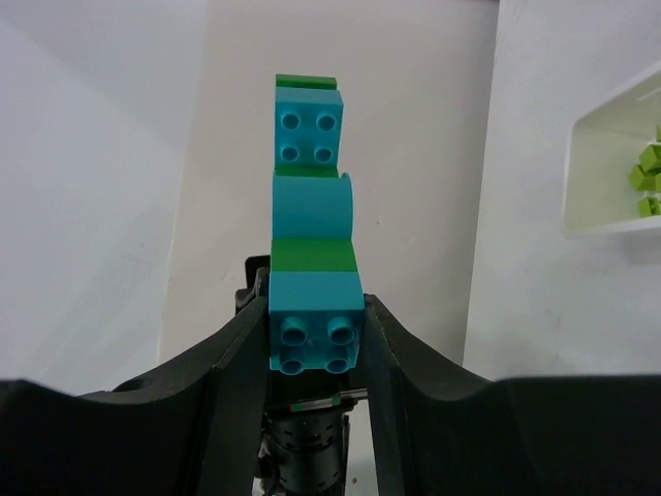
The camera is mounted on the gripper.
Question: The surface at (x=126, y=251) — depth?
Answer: 812 millimeters

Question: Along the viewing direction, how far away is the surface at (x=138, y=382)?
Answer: 75 millimeters

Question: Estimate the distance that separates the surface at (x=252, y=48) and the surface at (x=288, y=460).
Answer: 734 millimeters

